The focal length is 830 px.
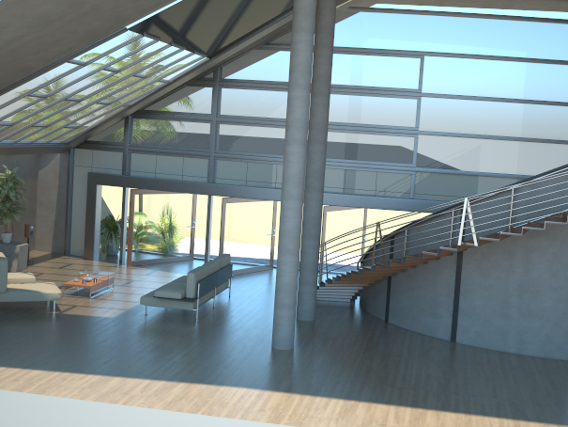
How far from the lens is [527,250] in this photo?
47.9 feet

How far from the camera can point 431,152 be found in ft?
64.8

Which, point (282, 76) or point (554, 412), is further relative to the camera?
point (282, 76)

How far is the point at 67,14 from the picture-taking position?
12.4 m

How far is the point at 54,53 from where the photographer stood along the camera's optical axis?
45.8 feet

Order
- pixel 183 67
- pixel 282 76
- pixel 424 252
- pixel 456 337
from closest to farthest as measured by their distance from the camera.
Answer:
pixel 424 252 → pixel 456 337 → pixel 183 67 → pixel 282 76

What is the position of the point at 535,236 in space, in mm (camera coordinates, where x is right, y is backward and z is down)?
(4425, -14531, 405)

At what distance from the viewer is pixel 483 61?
63.8ft

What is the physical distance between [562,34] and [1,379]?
47.7 ft

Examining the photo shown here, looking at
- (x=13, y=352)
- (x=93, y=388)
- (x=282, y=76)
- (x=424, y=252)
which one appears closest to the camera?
(x=93, y=388)

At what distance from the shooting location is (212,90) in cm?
2066

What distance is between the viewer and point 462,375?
13.2 meters

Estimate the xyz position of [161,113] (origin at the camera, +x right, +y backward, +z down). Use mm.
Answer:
(-3114, -21153, -2535)

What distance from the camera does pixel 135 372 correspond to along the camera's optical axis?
12366 millimetres

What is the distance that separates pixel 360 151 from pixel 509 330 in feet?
21.8

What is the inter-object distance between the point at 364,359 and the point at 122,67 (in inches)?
295

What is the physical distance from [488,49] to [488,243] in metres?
6.43

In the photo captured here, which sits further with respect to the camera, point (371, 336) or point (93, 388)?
point (371, 336)

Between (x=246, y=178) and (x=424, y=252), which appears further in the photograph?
(x=246, y=178)

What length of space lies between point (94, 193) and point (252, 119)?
468cm

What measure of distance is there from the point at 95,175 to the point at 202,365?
9990 mm

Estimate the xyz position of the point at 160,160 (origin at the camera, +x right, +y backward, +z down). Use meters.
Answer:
(-3.15, -21.26, -1.35)

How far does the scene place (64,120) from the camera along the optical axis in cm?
1897
